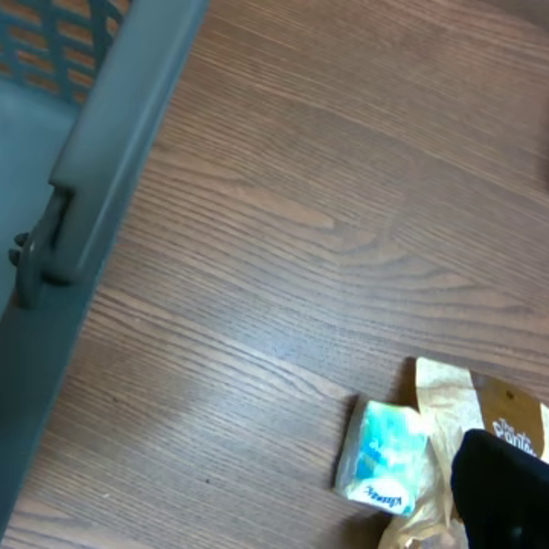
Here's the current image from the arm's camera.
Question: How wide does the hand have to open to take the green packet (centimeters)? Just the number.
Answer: 5.7

